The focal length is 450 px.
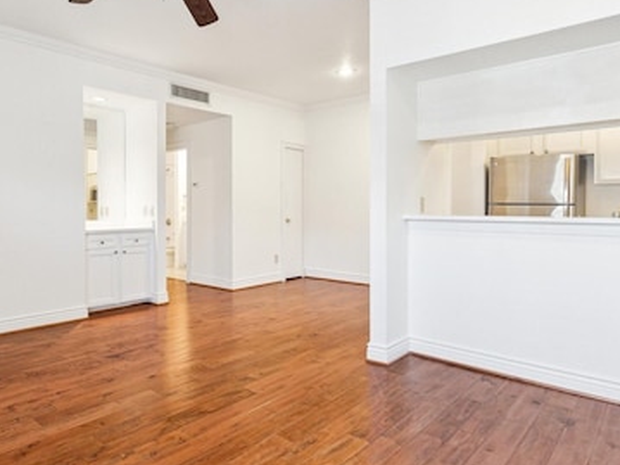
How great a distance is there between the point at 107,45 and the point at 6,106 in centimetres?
118

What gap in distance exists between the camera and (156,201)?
5216 mm

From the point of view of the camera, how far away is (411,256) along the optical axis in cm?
371

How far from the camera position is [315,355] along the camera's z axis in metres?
3.59

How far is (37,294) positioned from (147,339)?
1.27 metres

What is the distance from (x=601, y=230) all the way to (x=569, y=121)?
0.74m

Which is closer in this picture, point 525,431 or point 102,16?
point 525,431

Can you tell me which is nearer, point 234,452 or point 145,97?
point 234,452

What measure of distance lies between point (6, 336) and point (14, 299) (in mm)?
340

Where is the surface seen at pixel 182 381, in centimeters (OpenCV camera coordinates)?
(-88, 101, 292)

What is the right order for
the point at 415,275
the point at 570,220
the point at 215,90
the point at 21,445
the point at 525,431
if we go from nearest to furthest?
the point at 21,445
the point at 525,431
the point at 570,220
the point at 415,275
the point at 215,90

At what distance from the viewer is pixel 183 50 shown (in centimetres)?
453

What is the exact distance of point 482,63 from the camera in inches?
133

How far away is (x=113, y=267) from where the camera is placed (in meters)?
4.77

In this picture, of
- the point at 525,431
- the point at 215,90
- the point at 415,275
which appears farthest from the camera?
the point at 215,90

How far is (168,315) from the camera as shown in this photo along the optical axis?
15.5ft

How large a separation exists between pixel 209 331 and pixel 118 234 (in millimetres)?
1678

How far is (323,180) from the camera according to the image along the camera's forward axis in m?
7.26

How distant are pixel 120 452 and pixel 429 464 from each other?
56.8 inches

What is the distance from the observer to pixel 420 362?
355 cm

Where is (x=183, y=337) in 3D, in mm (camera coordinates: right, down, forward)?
(-1162, 953, 3900)

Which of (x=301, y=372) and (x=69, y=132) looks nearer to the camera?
(x=301, y=372)

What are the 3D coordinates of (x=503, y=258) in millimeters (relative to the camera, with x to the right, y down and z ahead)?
(1289, 179, 3374)
